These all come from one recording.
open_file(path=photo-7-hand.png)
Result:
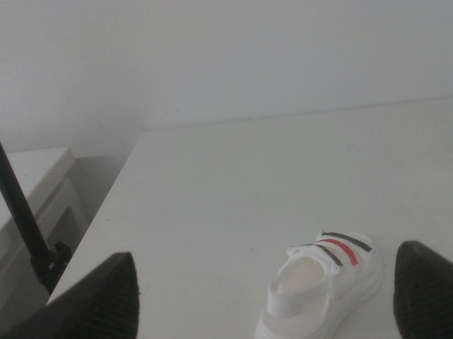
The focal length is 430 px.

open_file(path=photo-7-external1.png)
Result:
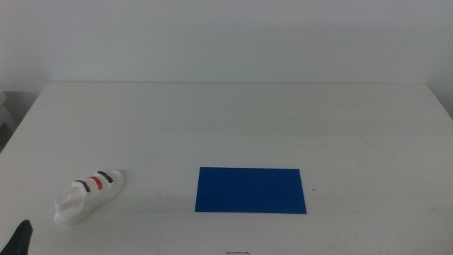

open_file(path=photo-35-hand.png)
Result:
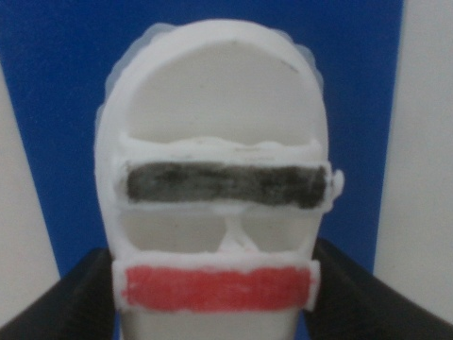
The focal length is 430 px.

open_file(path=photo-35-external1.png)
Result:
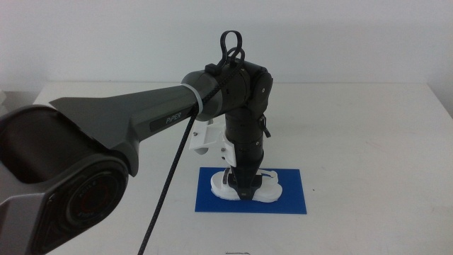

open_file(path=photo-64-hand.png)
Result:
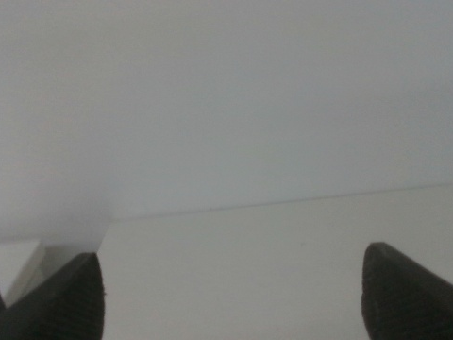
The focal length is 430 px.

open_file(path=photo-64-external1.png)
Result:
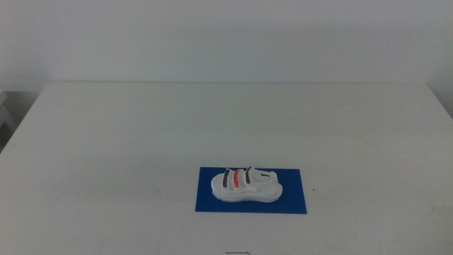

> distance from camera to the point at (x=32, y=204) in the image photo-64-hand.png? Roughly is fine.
28 inches
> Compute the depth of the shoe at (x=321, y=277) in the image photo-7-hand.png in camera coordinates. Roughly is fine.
11 inches
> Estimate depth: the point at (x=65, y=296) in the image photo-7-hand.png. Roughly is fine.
4 inches
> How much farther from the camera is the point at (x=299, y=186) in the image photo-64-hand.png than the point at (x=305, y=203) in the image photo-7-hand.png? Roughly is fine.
10 inches
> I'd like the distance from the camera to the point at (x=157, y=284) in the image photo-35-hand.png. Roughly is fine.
3 inches
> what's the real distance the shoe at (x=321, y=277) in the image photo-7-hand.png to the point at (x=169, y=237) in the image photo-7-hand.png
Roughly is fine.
7 inches
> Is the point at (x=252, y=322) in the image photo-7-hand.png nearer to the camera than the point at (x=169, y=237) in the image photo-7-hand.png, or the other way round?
The point at (x=252, y=322) in the image photo-7-hand.png
